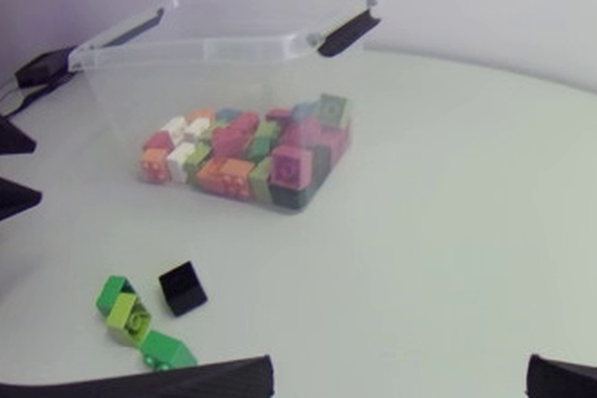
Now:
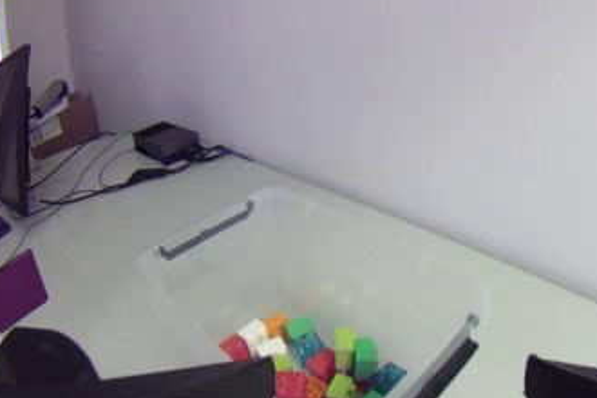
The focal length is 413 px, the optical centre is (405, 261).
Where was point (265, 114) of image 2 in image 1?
[142, 2]
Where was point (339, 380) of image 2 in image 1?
[264, 126]
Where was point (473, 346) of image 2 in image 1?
[374, 20]
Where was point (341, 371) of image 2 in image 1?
[264, 121]
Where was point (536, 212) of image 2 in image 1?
[404, 2]
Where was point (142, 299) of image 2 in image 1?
[60, 163]
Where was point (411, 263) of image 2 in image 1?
out of view
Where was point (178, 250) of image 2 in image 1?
[104, 50]
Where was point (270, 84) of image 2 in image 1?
out of view
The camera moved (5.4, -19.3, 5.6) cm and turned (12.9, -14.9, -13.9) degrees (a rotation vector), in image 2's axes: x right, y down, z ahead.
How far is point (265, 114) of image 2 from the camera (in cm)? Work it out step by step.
In image 1: (142, 2)
Lens distortion: too large to triangulate
Depth by eye ≈ 83.7 cm
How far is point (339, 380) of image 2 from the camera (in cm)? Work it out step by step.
In image 1: (264, 126)
Lens distortion: too large to triangulate
Depth by eye ≈ 41.0 cm
